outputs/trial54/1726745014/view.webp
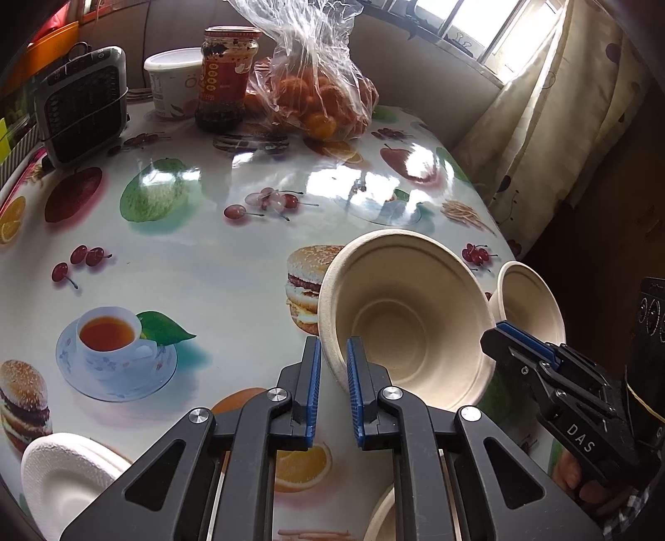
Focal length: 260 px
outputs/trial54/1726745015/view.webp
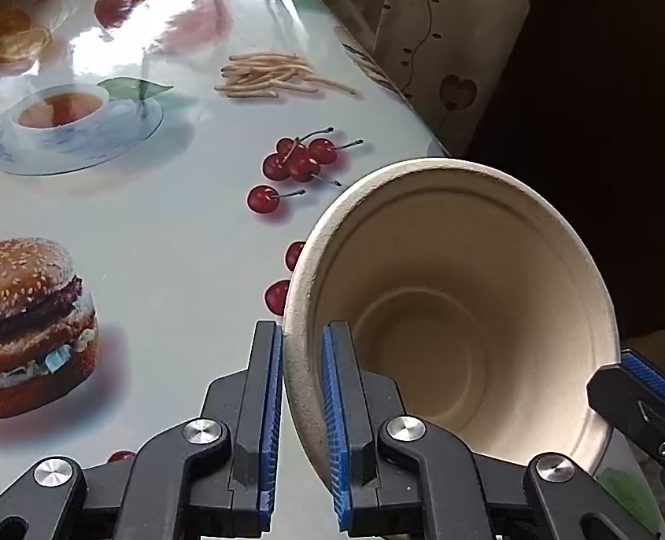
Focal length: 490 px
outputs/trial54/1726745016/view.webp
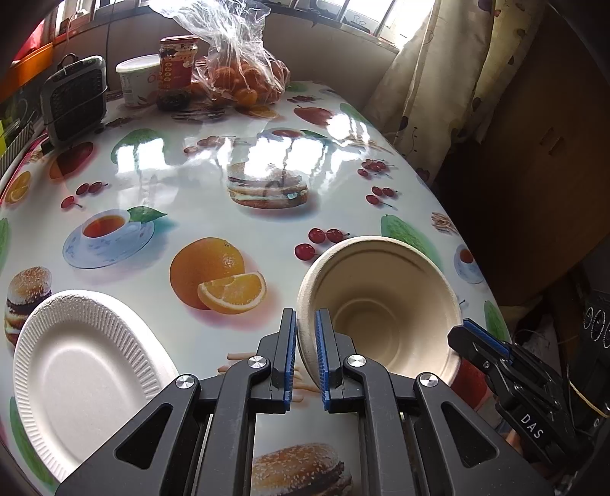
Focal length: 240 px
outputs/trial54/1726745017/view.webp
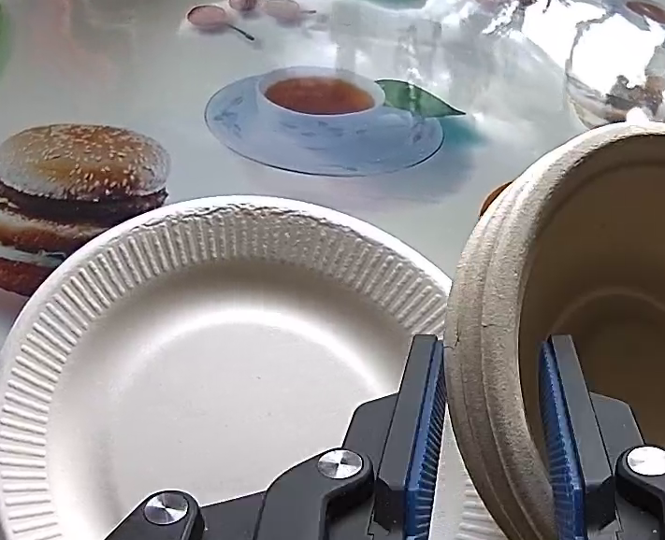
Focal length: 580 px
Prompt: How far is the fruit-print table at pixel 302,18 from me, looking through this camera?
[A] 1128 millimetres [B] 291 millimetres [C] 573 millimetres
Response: B

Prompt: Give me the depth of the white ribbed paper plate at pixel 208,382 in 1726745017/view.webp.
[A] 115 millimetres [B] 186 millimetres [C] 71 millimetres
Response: B

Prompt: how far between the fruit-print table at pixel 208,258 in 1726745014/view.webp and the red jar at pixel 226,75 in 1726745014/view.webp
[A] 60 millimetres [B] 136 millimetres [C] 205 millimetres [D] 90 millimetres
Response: C

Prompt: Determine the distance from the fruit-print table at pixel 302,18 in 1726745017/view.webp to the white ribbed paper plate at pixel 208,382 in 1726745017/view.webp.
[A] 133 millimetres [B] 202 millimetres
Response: B

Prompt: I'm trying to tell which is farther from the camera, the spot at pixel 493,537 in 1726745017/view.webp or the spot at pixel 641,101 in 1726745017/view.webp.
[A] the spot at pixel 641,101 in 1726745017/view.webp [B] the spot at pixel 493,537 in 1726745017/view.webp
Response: A

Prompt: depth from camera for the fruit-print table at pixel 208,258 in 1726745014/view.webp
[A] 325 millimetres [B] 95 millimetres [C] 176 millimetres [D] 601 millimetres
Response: C

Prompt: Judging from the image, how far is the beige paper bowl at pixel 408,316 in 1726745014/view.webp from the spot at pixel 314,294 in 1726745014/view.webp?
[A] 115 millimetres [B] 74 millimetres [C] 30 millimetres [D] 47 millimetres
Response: B

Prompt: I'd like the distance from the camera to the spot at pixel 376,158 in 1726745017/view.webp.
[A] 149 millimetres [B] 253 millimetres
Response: B

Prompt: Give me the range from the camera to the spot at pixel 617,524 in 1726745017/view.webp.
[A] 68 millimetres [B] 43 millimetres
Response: A

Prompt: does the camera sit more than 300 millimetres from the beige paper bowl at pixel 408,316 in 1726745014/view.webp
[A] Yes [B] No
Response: B

